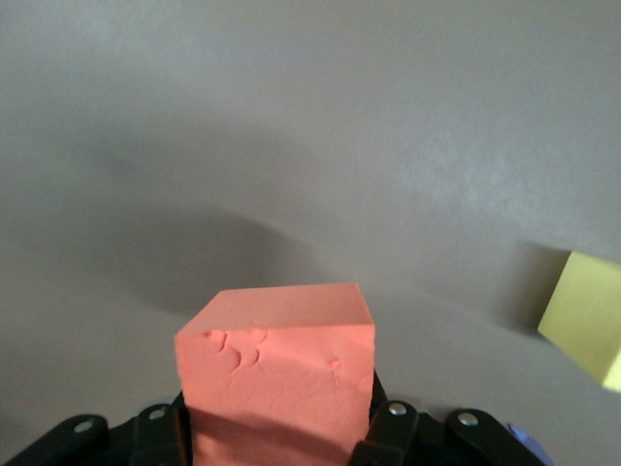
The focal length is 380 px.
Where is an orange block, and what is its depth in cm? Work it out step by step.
Position in the image: (275, 361)
Edges: (179, 374), (372, 374)
Apparent span = 372 - 179 = 193 px
Physical span ~ 5.9 cm
Depth = focal length * physical span / apparent span = 380 * 5.9 / 193 = 11.6 cm
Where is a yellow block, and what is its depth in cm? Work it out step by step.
Position in the image: (580, 320)
Edges: (579, 253), (579, 364)
Apparent span = 364 - 253 = 111 px
Physical span ~ 6.8 cm
Depth = focal length * physical span / apparent span = 380 * 6.8 / 111 = 23.3 cm
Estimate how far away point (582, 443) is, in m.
0.273
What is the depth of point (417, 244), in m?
0.247
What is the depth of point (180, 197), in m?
0.246
